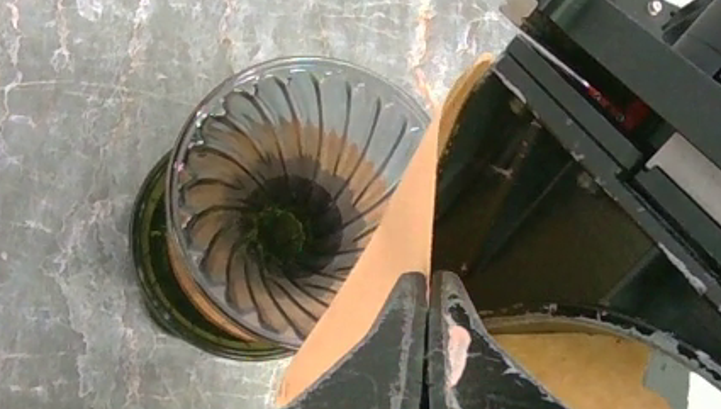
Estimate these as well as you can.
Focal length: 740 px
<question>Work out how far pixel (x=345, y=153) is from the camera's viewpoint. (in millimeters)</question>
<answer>313 millimeters.</answer>
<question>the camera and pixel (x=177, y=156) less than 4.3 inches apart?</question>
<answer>No.</answer>
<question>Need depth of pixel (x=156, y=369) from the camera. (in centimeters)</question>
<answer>38.3 centimeters.</answer>
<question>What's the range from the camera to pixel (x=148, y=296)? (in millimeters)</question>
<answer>385 millimeters.</answer>
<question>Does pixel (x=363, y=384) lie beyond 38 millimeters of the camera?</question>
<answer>Yes.</answer>
